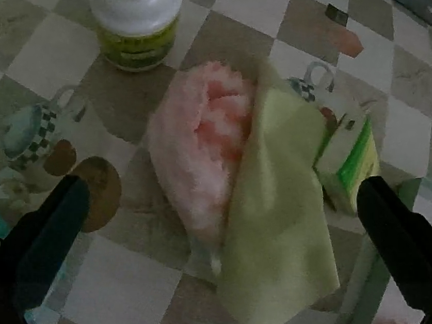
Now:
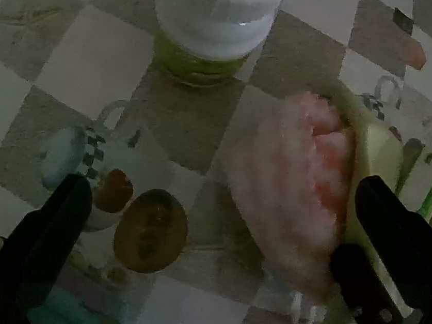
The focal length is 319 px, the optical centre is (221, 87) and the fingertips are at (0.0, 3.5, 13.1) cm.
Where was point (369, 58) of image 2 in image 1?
[298, 47]
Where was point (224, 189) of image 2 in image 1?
[148, 154]
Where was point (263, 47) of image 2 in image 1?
[193, 41]
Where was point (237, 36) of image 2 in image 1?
[142, 13]
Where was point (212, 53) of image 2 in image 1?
[126, 29]
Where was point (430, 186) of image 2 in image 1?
[351, 149]
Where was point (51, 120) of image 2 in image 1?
[15, 101]
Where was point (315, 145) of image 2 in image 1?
[209, 104]
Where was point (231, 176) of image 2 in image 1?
[149, 141]
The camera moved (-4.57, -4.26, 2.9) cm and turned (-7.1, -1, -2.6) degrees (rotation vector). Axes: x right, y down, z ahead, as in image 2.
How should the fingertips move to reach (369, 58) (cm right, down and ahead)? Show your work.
Same point in image 1: (298, 47)
Lens distortion: too large to triangulate
Depth by eye: about 24.0 cm
Right of the camera: about 12.1 cm
Down from the camera: about -2.4 cm
Offset = (right, down, depth) - fingertips = (12.1, -2.4, 24.0) - (0.0, 3.5, 13.1) = (12.1, -5.9, 10.9) cm
Between the fingers? no
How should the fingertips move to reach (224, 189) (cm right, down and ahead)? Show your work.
Same point in image 1: (148, 154)
Lens distortion: small
Corrected for the turn = (148, 154) rotated by (7.1, 1, 2.6) degrees = (153, 110)
Shift in y = 110 - 189 = -79 px
Pixels from centre = 110 - 87 = 23 px
Depth = (focal length * move down - pixels from centre * move ahead) / shift = (319 * (-4.26) - 23 * 2.9) / (-79) = (-1358.94 - 66.7) / (-79) = -1425.64 / (-79) = 18.0 cm
Right of the camera: about 0.2 cm
Down from the camera: about 6.0 cm
Offset = (right, down, depth) - fingertips = (0.2, 6.0, 18.0) - (0.0, 3.5, 13.1) = (0.2, 2.5, 4.9) cm
Between the fingers? no
